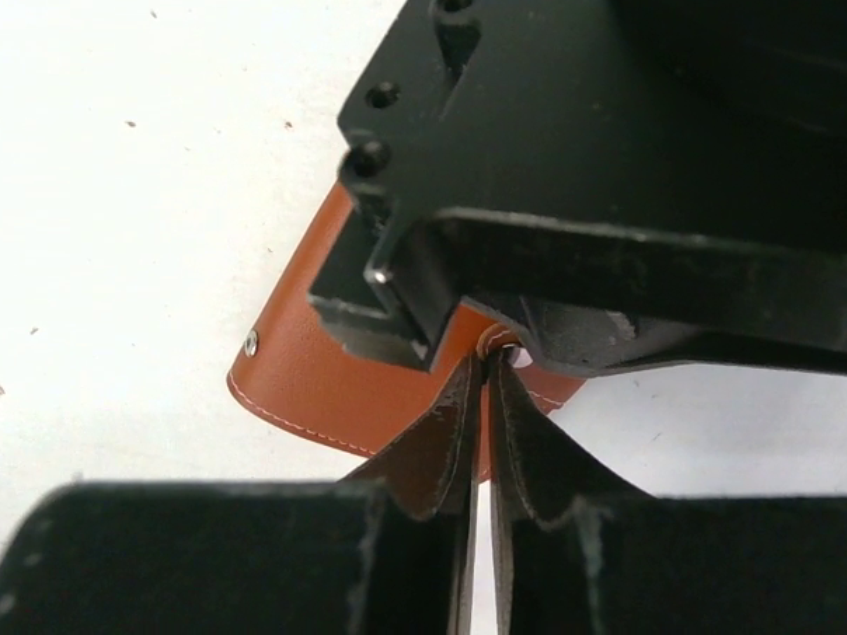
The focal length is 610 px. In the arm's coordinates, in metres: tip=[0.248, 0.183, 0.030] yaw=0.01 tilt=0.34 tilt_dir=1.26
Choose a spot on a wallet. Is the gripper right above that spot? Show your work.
Wallet: at (342, 400)
Spot straight below the gripper: (476, 320)
Gap right in the picture: about -0.036 m
Gap up in the picture: about -0.008 m
Picture right, in the arm's axes = (cos(yaw), sin(yaw)) = (cos(0.01), sin(0.01)) = (1.000, 0.010)
Picture up, in the arm's axes = (-sin(yaw), cos(yaw)) = (-0.010, 1.000)
Move = gap right * picture right + gap up * picture up = -0.036 * (1.000, 0.010) + (-0.008) * (-0.010, 1.000) = (-0.036, -0.008) m
Goal = tip + move = (0.248, 0.183) + (-0.036, -0.008) = (0.212, 0.175) m
Length of the move = sqrt((-0.036)^2 + (-0.008)^2) = 0.037 m
Lined up (within 0.02 m)? 0.037 >= 0.02, so no
